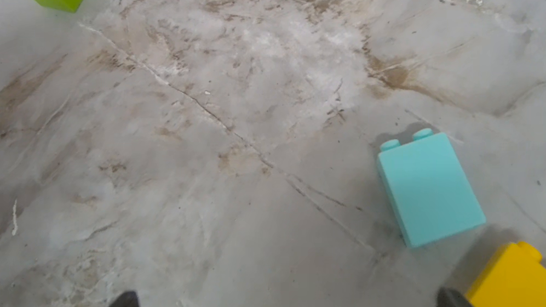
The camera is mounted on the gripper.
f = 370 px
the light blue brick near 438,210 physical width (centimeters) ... 3.3
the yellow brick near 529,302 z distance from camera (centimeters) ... 13.6
